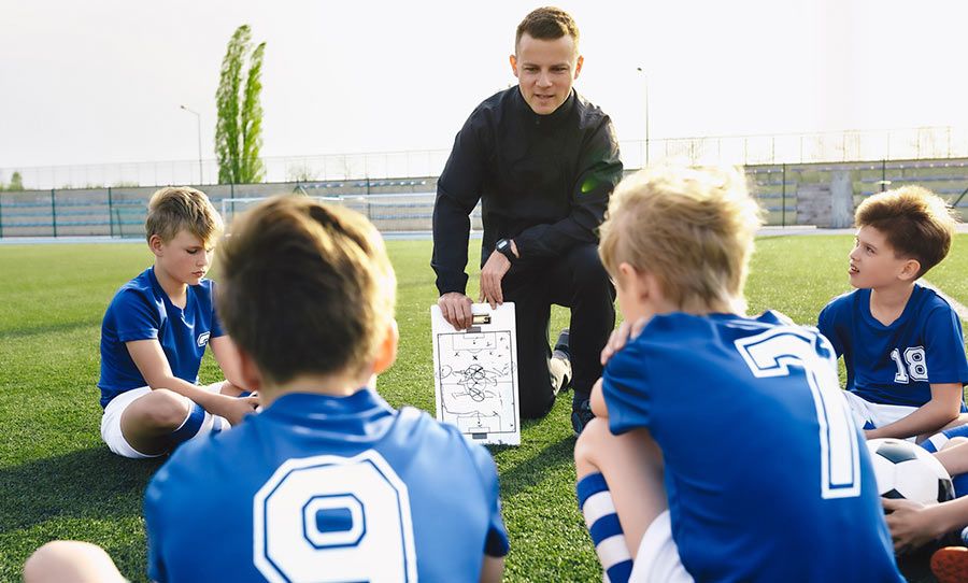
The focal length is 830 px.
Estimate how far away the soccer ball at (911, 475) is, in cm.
228.9
